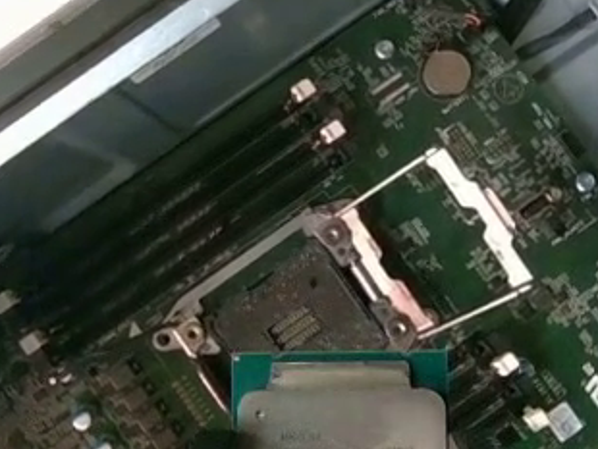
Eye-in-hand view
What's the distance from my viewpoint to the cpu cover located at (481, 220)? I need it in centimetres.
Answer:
Depth: 32.1 centimetres.
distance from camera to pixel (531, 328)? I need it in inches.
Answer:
It's 12.6 inches away.
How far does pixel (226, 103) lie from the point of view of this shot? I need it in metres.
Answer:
0.316 metres.
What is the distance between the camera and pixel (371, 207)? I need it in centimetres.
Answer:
Pixel (371, 207) sits about 32.1 centimetres away.
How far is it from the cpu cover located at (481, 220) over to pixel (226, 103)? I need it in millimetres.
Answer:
~117 millimetres
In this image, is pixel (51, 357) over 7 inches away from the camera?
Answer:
yep
